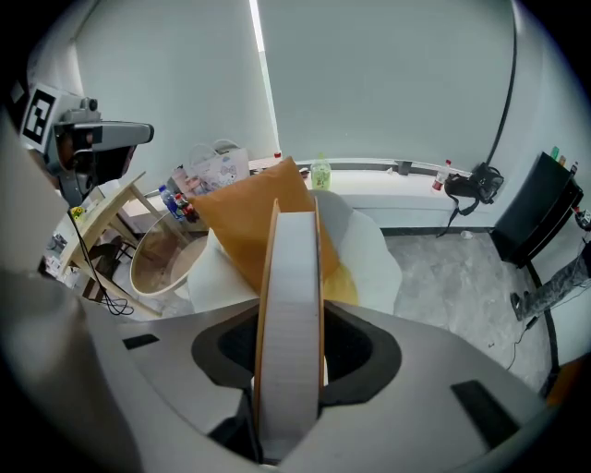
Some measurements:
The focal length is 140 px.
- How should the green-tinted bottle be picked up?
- Grip it gently around its sides and keep it upright so it doesn't get crushed or tip over.
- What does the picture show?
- A wide fisheye view of a room, with a gripper holding a flat white object with orange-brown edges in front of a white seat with an orange cushion.
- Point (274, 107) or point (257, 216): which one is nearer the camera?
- It's point (257, 216).
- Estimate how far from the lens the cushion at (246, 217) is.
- Roughly 14.7 inches.
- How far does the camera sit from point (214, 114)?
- Maybe 24.0 inches.
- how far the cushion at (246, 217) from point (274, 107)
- Around 24.4 inches.
